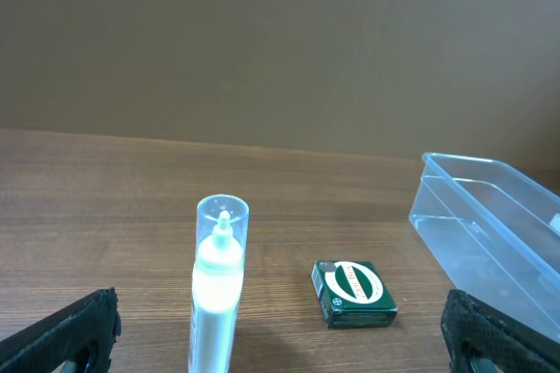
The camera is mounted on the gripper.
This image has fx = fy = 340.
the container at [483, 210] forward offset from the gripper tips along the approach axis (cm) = 21.6
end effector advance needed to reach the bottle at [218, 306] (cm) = 6.3
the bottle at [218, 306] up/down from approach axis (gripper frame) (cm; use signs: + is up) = -6.4
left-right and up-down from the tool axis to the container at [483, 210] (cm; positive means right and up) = (19.8, -9.4)
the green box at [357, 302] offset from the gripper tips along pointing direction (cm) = 15.4
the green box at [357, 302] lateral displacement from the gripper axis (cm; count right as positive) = 6.7
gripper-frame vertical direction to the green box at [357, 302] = down
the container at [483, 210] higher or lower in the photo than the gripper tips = higher
